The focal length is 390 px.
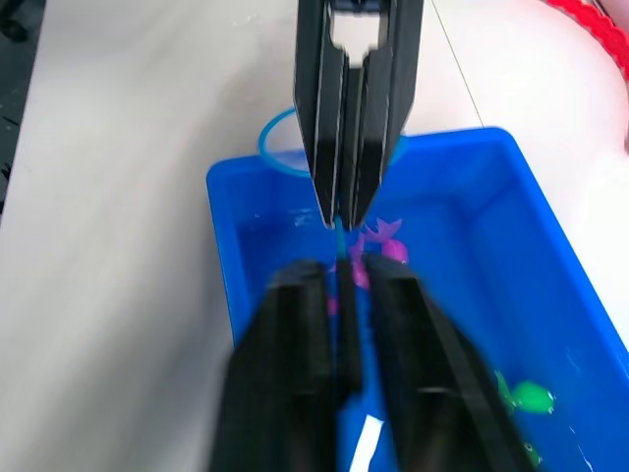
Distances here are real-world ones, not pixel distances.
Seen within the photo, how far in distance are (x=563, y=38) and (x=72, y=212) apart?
1.715ft

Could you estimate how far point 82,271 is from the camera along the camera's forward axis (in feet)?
0.84

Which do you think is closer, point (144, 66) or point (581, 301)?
point (581, 301)

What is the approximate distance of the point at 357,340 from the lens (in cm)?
7.4

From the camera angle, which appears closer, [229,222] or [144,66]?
[229,222]

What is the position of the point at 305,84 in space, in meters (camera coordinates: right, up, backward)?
(-0.003, 0.042, -0.108)

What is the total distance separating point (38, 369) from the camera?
22.9cm

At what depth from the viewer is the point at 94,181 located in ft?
0.94

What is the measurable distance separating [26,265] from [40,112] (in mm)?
131

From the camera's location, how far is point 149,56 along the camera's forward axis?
0.35m

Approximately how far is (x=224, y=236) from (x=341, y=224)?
9.6 cm

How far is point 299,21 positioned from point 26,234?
0.841 ft

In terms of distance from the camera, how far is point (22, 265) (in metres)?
0.25

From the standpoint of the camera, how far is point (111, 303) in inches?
9.81

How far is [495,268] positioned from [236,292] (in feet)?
0.58

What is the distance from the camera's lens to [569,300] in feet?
0.69

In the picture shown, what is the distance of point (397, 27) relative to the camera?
0.350 feet

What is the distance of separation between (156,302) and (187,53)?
0.770ft

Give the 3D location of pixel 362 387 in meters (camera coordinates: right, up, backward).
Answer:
(0.009, -0.028, -0.069)

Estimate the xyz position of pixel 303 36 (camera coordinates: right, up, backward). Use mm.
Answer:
(-3, 55, -108)
